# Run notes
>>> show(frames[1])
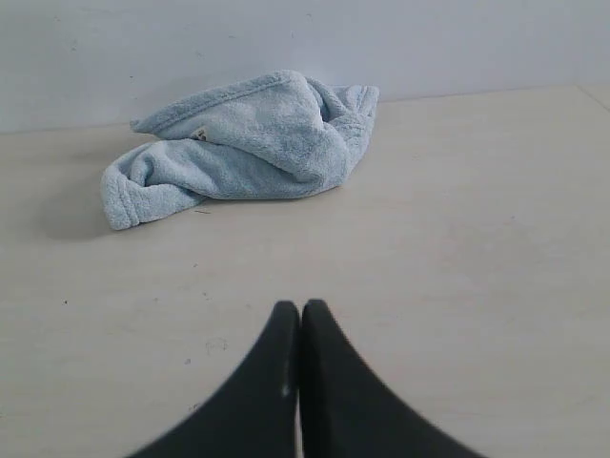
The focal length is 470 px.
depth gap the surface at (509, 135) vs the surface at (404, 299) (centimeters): 19
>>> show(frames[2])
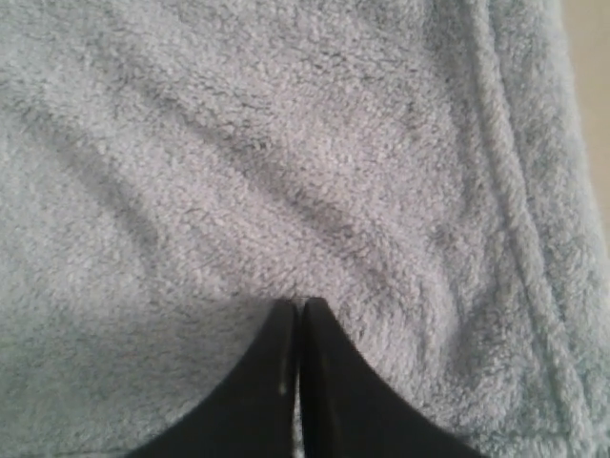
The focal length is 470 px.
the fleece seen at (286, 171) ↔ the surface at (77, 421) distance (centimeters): 8
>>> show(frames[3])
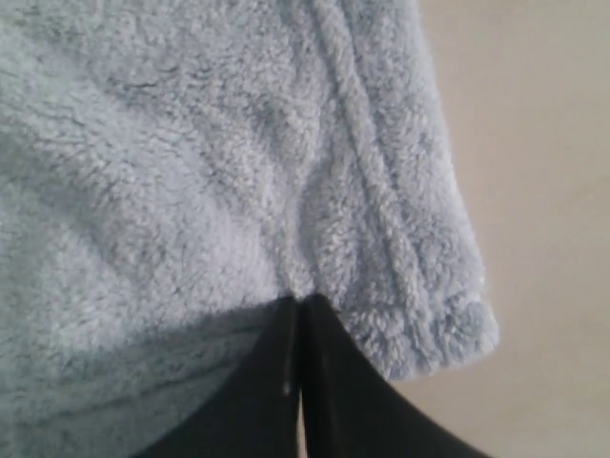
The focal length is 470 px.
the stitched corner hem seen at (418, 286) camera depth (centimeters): 11
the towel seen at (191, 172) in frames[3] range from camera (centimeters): 10
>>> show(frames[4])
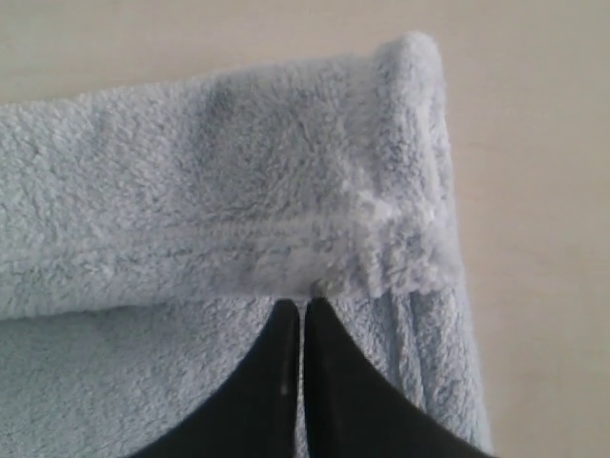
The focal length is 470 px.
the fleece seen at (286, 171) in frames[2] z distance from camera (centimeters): 12
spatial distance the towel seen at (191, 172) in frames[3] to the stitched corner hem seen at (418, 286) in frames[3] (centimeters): 6
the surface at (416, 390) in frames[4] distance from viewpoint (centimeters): 14
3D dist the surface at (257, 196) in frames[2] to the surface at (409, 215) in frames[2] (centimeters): 4
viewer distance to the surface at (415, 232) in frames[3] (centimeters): 11
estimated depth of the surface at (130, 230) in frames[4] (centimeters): 14
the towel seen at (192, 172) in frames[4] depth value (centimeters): 14
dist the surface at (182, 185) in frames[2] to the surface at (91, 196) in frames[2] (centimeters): 2
